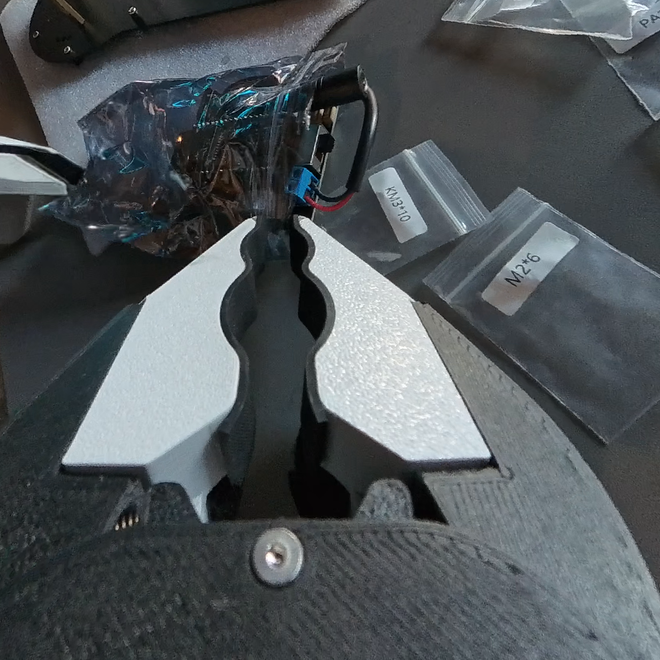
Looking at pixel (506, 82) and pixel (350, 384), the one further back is pixel (506, 82).
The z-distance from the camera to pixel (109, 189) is 170 millimeters.
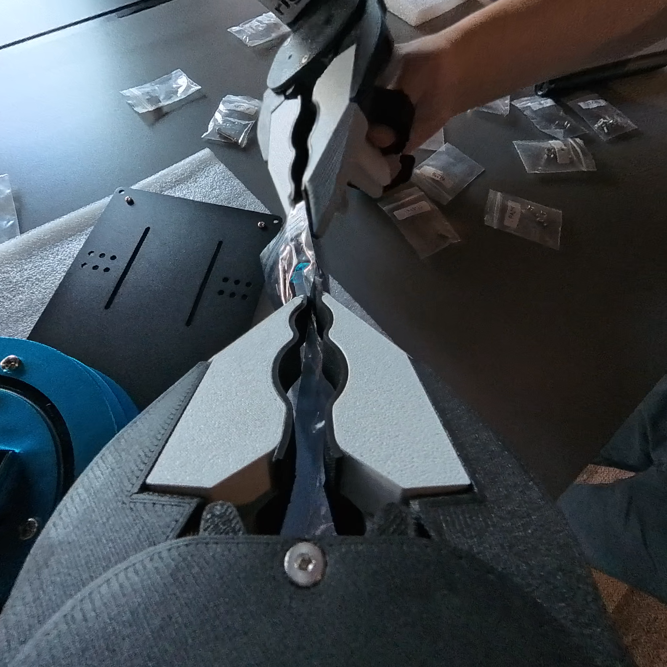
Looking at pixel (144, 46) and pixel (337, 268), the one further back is pixel (144, 46).
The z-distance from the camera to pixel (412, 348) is 228 millimeters.
